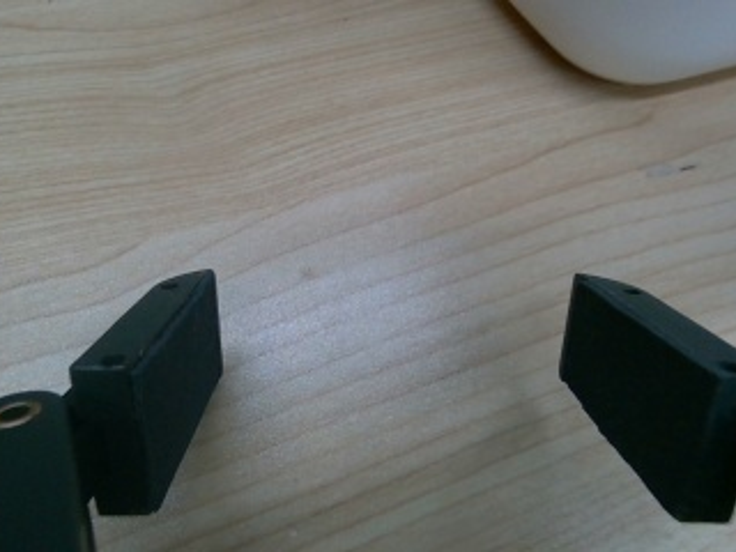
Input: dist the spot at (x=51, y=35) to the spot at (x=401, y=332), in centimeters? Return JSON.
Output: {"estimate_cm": 14.0}
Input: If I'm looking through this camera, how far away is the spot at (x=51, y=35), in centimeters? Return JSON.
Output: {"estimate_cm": 14.8}
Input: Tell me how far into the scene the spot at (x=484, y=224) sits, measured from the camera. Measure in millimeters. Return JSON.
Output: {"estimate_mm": 133}
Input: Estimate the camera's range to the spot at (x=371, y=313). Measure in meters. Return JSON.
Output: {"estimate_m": 0.118}
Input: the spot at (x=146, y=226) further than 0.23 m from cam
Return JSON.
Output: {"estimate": false}
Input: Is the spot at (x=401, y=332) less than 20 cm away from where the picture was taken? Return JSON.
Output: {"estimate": true}
